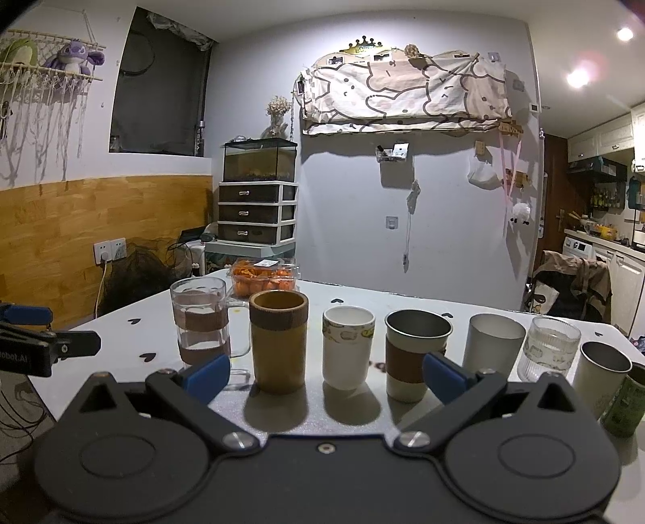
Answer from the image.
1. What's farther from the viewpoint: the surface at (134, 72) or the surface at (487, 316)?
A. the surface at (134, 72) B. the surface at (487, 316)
A
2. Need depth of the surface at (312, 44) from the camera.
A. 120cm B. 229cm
A
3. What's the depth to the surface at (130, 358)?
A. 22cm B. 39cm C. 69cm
B
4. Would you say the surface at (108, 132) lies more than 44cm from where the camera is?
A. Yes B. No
A
